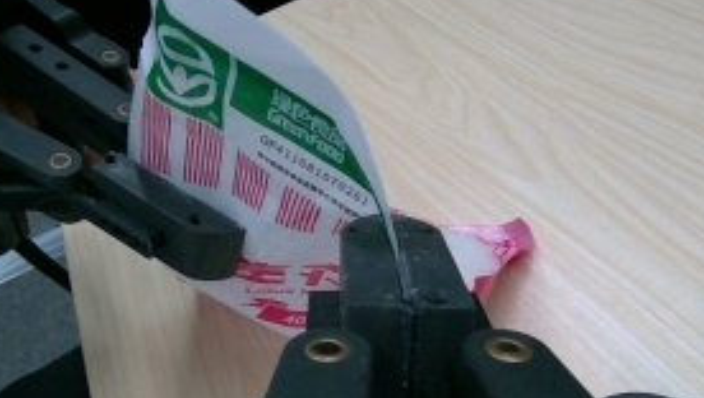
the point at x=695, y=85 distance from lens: 31cm
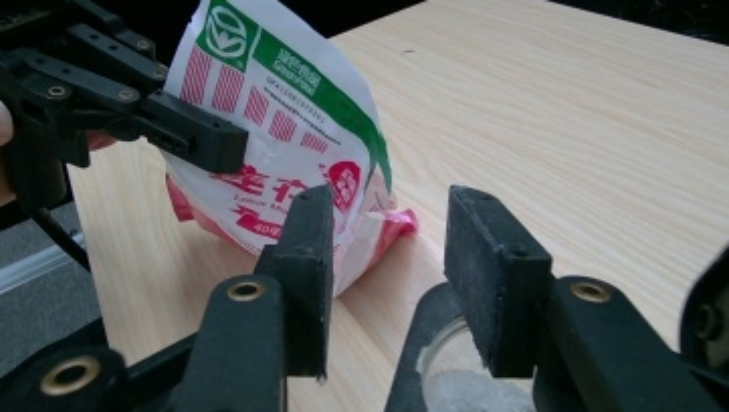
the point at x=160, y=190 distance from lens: 37cm
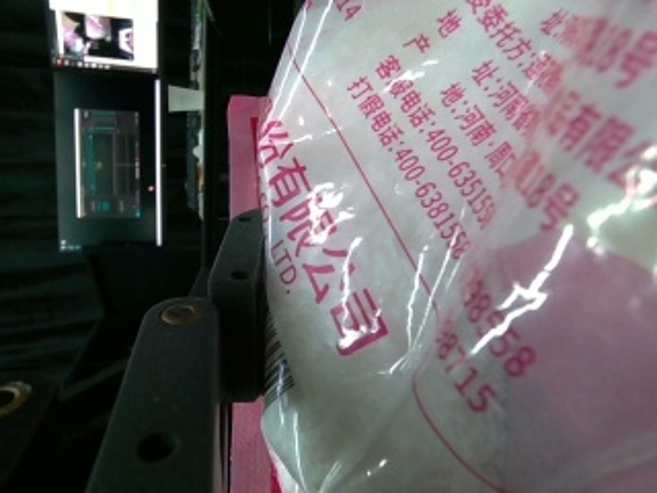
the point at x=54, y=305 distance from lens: 201cm
